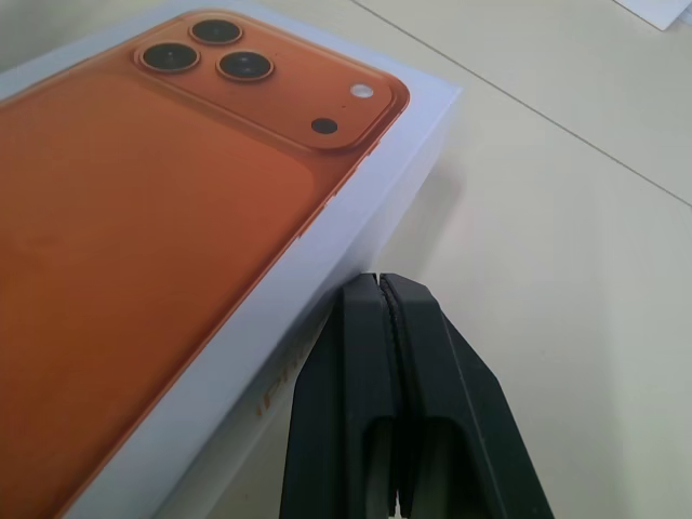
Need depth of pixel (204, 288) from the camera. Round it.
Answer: Close to 7 cm.
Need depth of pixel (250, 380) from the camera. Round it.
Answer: Close to 7 cm.
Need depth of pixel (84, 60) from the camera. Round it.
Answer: Close to 11 cm.
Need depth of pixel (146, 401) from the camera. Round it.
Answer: Close to 6 cm.
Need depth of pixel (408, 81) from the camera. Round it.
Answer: Close to 12 cm.
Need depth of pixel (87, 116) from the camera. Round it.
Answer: Close to 10 cm.
